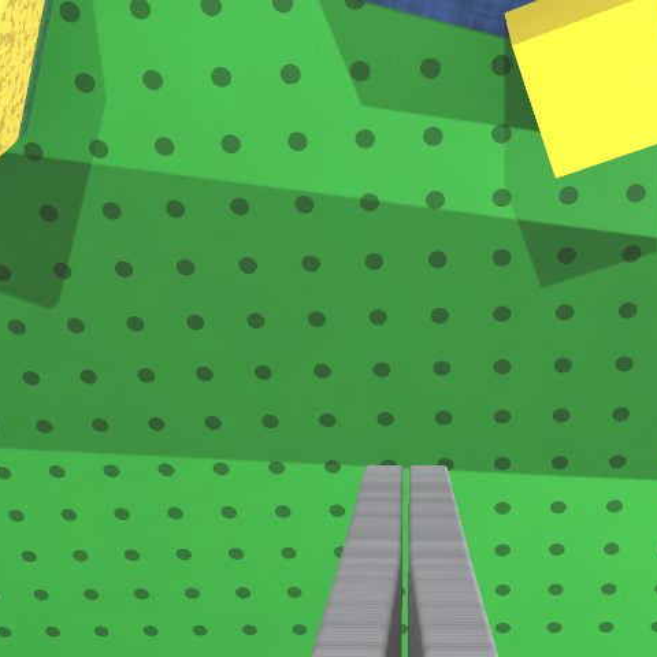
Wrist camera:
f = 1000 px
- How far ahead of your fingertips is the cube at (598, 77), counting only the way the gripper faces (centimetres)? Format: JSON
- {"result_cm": 12.4}
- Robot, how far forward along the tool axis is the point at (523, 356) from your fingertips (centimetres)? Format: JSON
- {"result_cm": 15.7}
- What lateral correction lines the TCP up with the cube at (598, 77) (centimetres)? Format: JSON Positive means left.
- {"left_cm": -4.2}
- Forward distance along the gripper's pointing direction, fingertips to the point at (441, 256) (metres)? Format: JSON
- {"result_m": 0.158}
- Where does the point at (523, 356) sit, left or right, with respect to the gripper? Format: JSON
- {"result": "right"}
